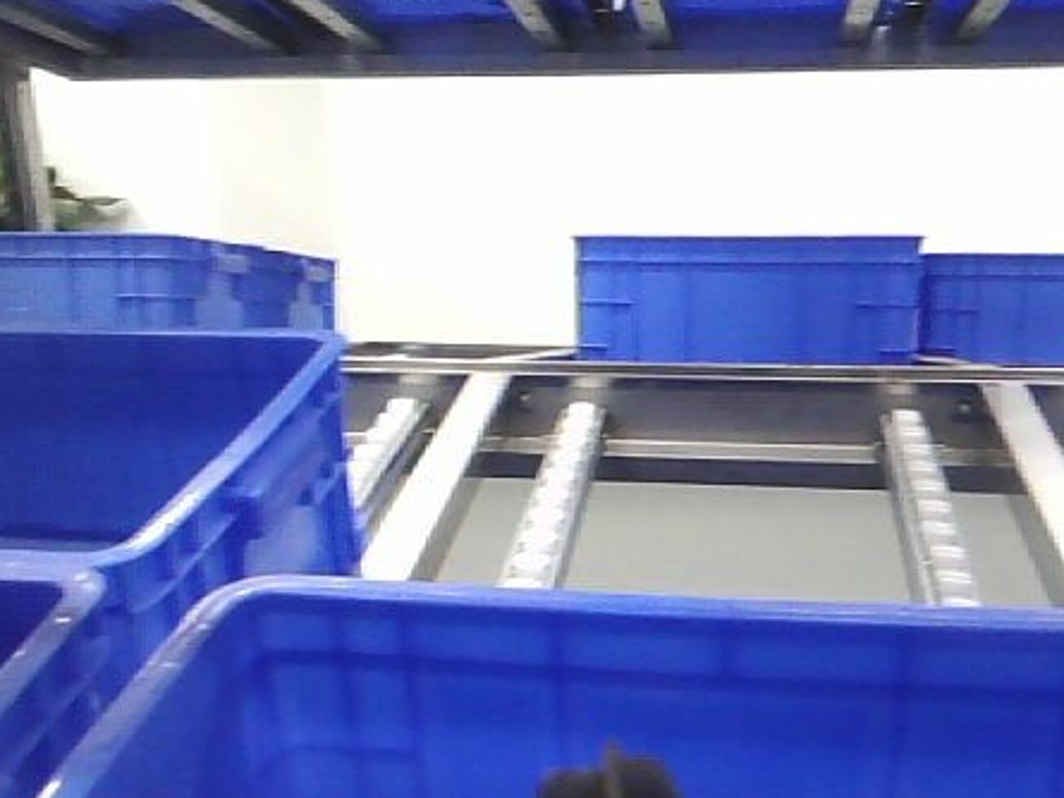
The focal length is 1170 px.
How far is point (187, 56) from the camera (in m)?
2.06
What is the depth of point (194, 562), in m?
0.58
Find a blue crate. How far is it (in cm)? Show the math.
Location: (661, 297)
Endpoints: (579, 299), (916, 299)
Size in the image = 916 - 579 = 337 px
True size ~ 42.0 cm
Depth = focal length * true size / size in the image = 1170 * 42.0 / 337 = 145.8 cm
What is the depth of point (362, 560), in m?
0.82
